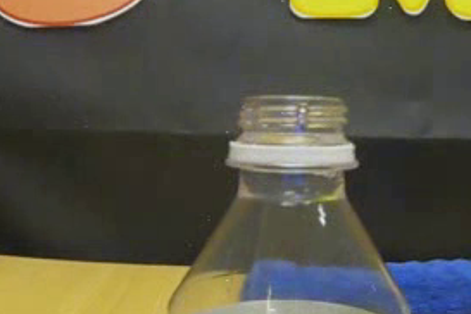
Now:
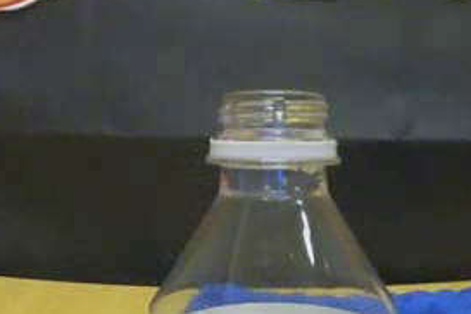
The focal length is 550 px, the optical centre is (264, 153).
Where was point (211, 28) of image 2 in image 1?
[263, 46]
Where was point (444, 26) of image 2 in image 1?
[453, 48]
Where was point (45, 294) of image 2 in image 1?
[114, 271]
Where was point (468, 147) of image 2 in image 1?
out of view
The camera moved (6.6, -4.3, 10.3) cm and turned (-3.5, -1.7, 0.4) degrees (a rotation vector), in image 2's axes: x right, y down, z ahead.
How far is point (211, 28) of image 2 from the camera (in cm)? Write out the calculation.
Match in image 1: (263, 46)
Lens distortion: too large to triangulate
Estimated depth: about 49.8 cm
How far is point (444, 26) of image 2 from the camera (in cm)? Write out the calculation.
Match in image 1: (453, 48)
Lens distortion: too large to triangulate
Estimated depth: about 47.8 cm
